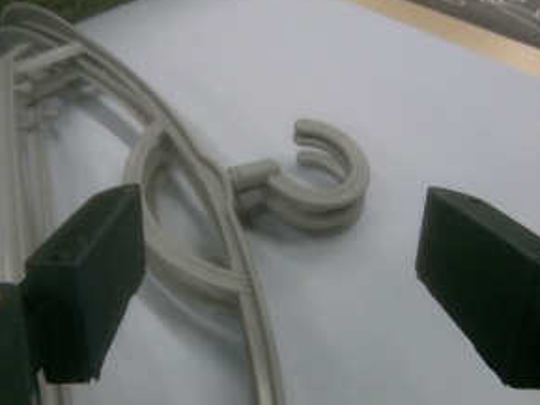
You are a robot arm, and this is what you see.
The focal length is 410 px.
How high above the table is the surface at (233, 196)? Its height is 2.2 cm.
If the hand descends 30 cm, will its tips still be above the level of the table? No.
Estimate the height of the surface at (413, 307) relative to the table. Its height is 0.0 cm.
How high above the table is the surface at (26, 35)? Its height is 3.8 cm.
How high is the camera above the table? The camera is at 19.5 cm.
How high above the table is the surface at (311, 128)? It's 2.0 cm up.
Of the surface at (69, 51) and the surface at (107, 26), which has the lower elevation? The surface at (107, 26) is lower.
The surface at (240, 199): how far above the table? Its height is 1.6 cm.
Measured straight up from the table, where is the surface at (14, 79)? It's 2.7 cm up.
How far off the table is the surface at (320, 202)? Its height is 1.9 cm.
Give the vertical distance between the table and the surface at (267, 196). It's 1.5 cm up.
